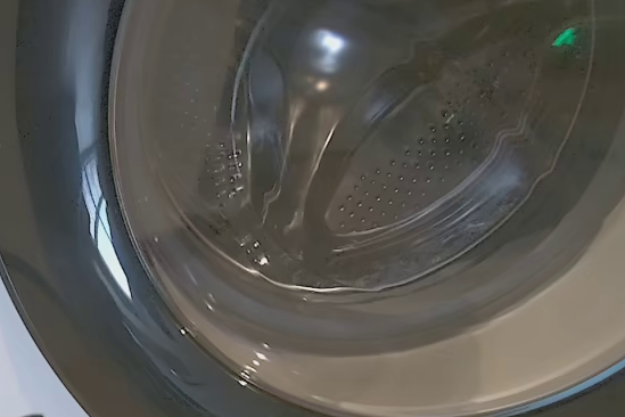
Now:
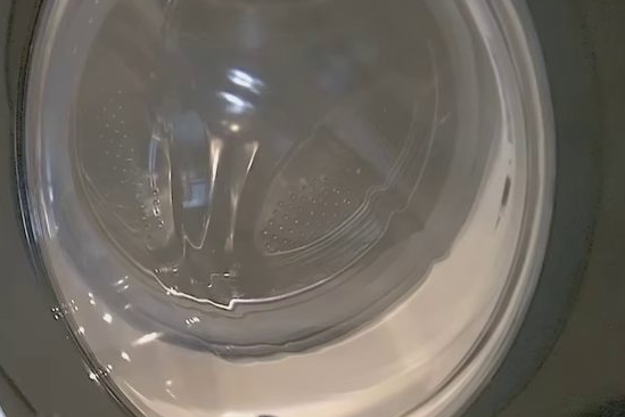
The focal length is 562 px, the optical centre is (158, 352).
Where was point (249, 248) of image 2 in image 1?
[320, 228]
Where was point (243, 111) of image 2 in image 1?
[332, 66]
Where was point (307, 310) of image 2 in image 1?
[390, 303]
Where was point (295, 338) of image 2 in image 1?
[371, 334]
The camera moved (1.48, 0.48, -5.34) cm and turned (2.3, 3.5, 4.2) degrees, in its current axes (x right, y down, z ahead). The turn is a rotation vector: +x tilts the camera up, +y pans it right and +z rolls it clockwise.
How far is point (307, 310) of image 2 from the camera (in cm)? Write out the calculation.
Same point in image 1: (390, 303)
Lens distortion: small
Corrected for the turn = (390, 303) rotated by (-2.3, -3.5, -4.2) degrees = (347, 311)
Shift in x = 347 − 307 = 40 px
Pixels from centre = 347 − 158 = 189 px
Depth = (focal length × move right − pixels from centre × move ahead) ÷ shift = (562 × 1.48 − 189 × (-5.34)) ÷ 40 = (831.76 − (-1009.26)) ÷ 40 = 1841.02 ÷ 40 = 46.0 cm
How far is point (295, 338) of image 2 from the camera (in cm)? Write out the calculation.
Same point in image 1: (371, 334)
Lens distortion: small
Corrected for the turn = (371, 334) rotated by (-2.3, -3.5, -4.2) degrees = (331, 343)
Shift in x = 331 − 295 = 36 px
Pixels from centre = 331 − 158 = 173 px
Depth = (focal length × move right − pixels from centre × move ahead) ÷ shift = (562 × 1.48 − 173 × (-5.34)) ÷ 36 = (831.76 − (-923.82)) ÷ 36 = 1755.58 ÷ 36 = 48.8 cm
